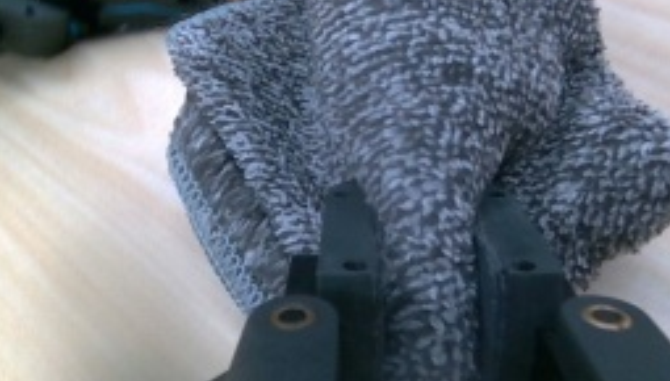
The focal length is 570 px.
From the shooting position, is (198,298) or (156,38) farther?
(156,38)

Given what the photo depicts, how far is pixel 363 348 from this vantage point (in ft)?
0.242

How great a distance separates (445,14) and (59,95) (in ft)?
0.508

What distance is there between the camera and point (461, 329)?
7.9 cm

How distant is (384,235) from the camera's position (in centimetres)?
8.6

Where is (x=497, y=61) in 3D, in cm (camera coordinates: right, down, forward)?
(2.7, -2.1, 9.2)

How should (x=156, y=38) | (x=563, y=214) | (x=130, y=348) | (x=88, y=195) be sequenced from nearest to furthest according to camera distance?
(x=563, y=214) < (x=130, y=348) < (x=88, y=195) < (x=156, y=38)

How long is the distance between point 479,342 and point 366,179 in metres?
0.030

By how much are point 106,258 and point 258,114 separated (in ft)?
0.242

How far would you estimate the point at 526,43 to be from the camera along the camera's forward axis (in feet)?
0.315

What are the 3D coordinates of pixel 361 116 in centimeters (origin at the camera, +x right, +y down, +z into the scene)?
(0.4, -1.2, 9.4)

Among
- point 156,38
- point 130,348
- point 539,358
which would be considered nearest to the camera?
point 539,358

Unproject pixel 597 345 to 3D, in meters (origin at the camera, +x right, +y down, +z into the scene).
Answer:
(0.029, 0.017, 0.062)

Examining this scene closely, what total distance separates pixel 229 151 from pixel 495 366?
6.8 cm

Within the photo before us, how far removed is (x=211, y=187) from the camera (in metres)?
0.118

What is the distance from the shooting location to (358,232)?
0.082 m

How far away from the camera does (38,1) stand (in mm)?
193

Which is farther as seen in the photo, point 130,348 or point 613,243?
point 130,348

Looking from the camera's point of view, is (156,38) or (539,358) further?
(156,38)

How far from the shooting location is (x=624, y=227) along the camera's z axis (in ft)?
0.306

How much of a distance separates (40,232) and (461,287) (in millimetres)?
142

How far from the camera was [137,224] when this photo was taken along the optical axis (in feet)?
0.552
